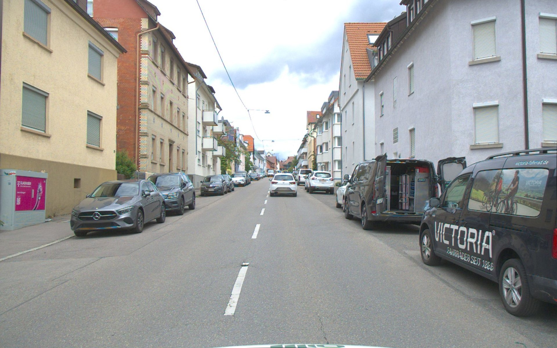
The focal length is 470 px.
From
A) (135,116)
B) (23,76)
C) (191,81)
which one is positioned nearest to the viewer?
(23,76)

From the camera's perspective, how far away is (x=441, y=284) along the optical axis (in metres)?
6.75

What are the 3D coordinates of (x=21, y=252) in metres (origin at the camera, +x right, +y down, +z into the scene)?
(-5.90, 1.75, 10.55)

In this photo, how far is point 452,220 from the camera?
7.42 m

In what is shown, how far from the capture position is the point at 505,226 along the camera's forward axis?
229 inches

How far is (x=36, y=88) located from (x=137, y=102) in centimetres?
1366

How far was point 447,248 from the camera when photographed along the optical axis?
25.1 ft

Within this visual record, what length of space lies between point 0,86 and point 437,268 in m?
12.7

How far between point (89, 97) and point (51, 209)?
18.4 feet

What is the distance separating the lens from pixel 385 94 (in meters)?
28.7

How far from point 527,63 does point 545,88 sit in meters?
1.12

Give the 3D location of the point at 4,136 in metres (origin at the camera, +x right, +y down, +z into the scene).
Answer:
(-8.29, -1.00, 13.94)

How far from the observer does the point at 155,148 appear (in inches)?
1241

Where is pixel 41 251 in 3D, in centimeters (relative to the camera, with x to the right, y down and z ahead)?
(-553, 176, 1073)

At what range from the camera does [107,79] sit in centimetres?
2228

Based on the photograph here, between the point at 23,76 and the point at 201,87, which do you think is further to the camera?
the point at 201,87

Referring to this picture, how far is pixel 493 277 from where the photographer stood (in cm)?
609

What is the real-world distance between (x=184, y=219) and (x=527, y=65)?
13080mm

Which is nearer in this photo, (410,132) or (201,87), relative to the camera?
(410,132)

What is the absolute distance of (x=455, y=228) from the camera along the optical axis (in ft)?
23.4

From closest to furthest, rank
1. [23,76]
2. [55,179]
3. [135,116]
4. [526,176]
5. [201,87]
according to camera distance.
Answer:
[526,176], [23,76], [55,179], [135,116], [201,87]

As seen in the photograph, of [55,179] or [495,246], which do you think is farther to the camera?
[55,179]

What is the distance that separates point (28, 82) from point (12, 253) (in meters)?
7.01
